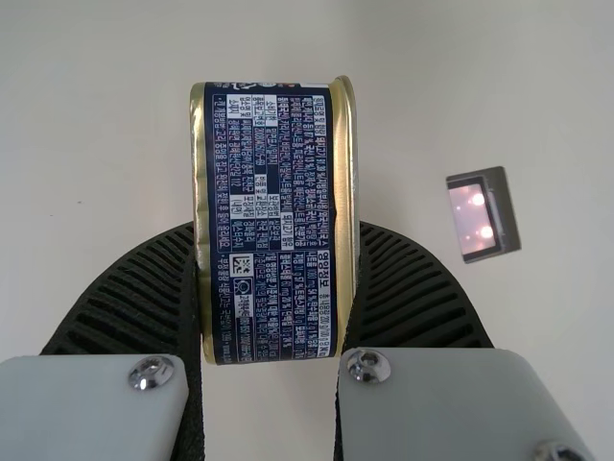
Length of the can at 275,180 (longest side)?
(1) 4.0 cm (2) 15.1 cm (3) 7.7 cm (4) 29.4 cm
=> (3) 7.7 cm
